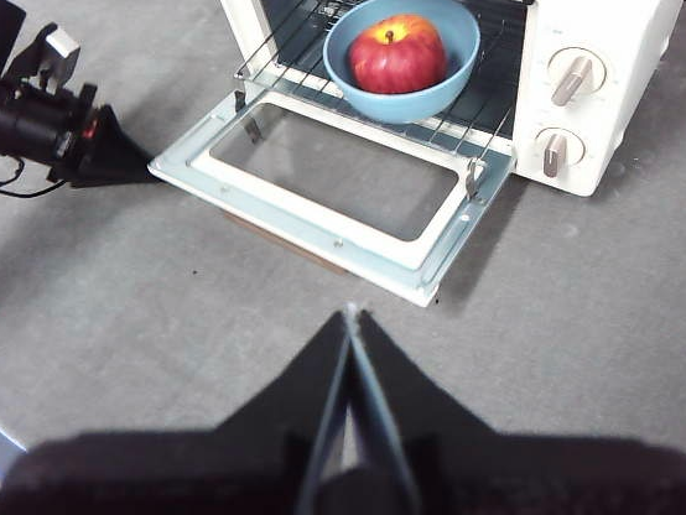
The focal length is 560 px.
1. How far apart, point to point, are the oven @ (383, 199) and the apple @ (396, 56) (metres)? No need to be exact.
approx. 0.16 m
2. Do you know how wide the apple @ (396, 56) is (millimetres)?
approx. 70 mm
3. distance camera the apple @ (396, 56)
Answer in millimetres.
approx. 410 mm
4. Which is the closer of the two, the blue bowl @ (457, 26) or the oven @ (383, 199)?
the blue bowl
